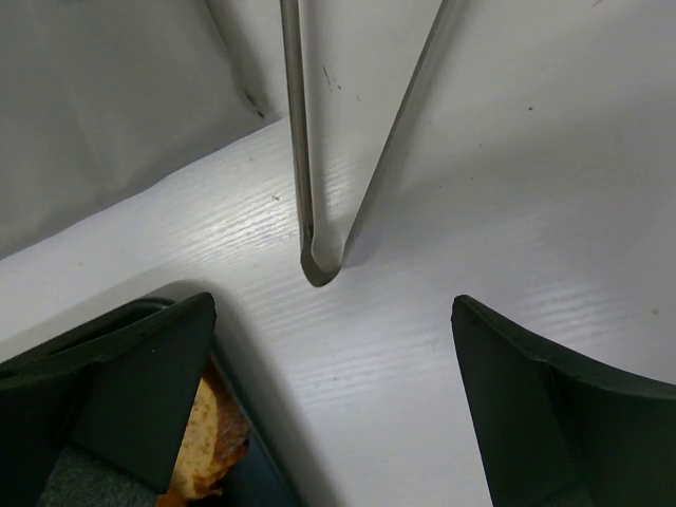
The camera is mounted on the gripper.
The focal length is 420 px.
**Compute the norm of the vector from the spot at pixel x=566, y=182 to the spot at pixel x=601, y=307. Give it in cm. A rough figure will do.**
About 6 centimetres, straight-line.

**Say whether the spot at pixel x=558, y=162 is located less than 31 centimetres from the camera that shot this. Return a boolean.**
True

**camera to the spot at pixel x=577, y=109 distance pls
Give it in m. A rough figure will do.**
0.18 metres.

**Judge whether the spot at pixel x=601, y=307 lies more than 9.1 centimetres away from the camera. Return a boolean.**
True

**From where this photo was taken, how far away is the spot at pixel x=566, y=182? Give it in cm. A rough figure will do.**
Depth: 19 centimetres.

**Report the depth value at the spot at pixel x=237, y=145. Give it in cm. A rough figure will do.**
It's 22 centimetres away.

